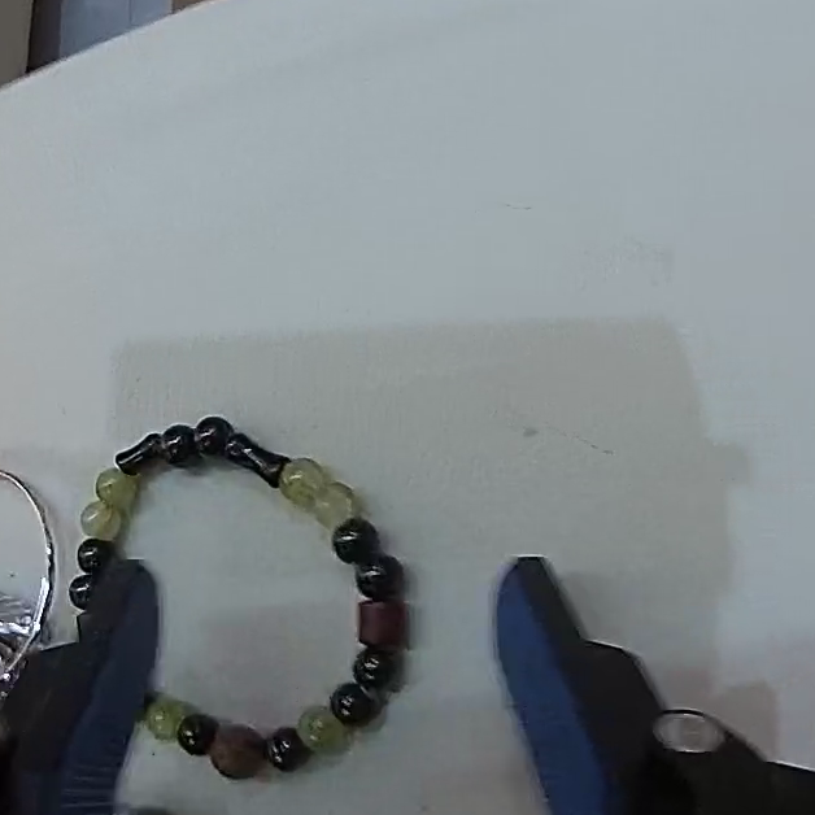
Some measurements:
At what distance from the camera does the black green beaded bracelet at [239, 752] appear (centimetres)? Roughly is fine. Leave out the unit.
13

